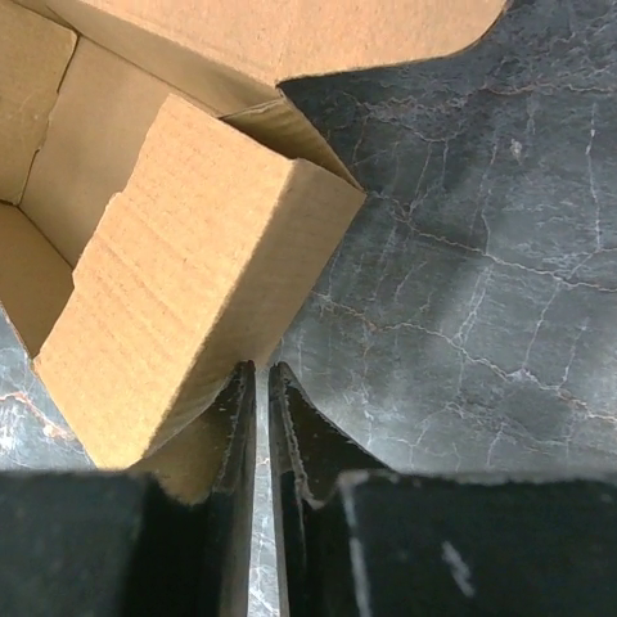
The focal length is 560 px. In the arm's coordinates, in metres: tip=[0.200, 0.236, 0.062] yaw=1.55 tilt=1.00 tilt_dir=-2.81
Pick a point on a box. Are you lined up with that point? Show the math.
Box: at (143, 189)
Where the gripper would land if lowered vertically: (336, 361)
Error right in the image ~ -0.026 m
Error up in the image ~ 0.048 m
Image right, in the arm's axes = (cos(yaw), sin(yaw)) = (cos(1.55), sin(1.55)) = (0.021, 1.000)
Image up, in the arm's axes = (-sin(yaw), cos(yaw)) = (-1.000, 0.021)
Move = error right * image right + error up * image up = -0.026 * (0.021, 1.000) + 0.048 * (-1.000, 0.021) = (-0.049, -0.025) m
New position = tip + move = (0.200, 0.236) + (-0.049, -0.025) = (0.151, 0.211) m
Distance to move = sqrt((-0.049)**2 + (-0.025)**2) = 0.055 m
Lined up (within 0.02 m)? 0.055 >= 0.02, so no
